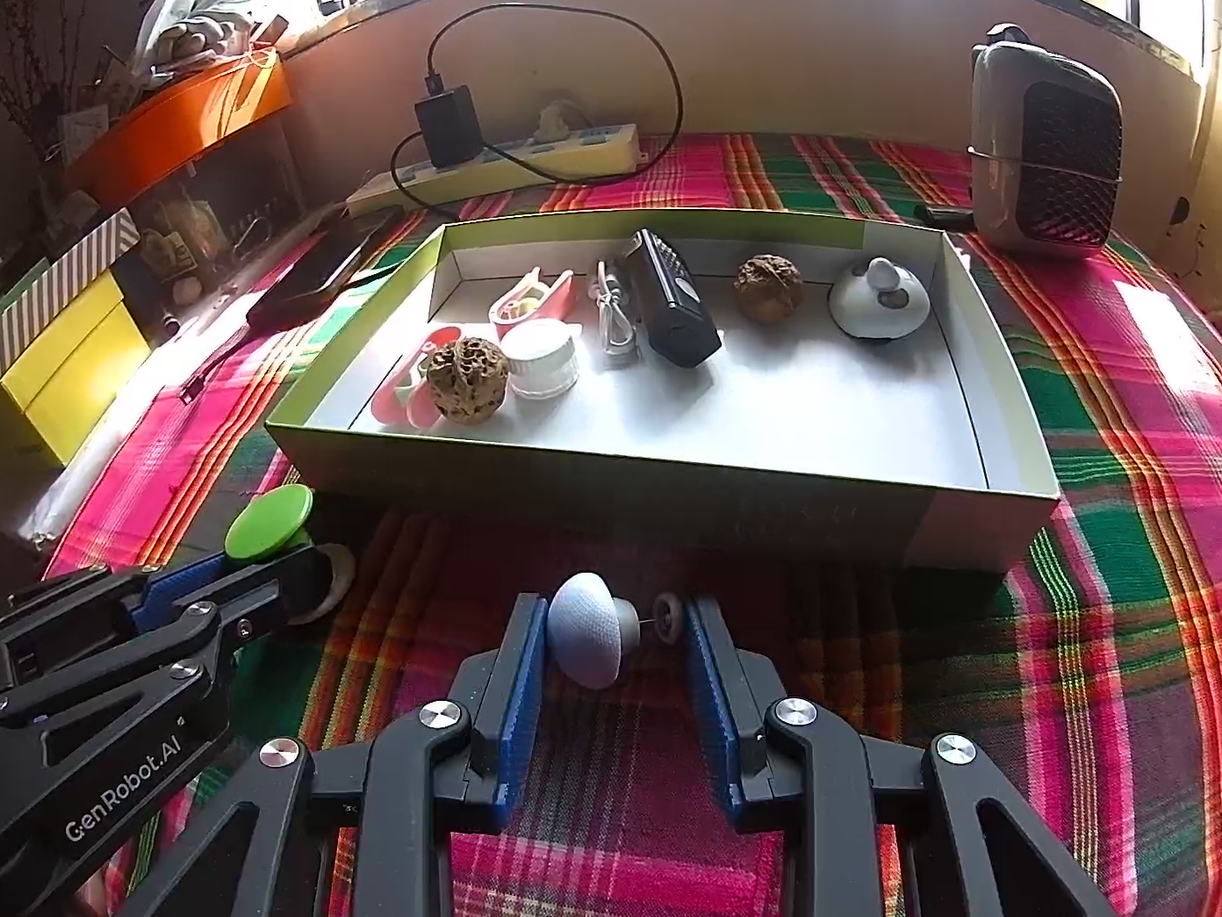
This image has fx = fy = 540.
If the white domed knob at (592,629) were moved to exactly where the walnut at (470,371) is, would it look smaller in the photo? yes
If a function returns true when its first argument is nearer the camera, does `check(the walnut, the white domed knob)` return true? no
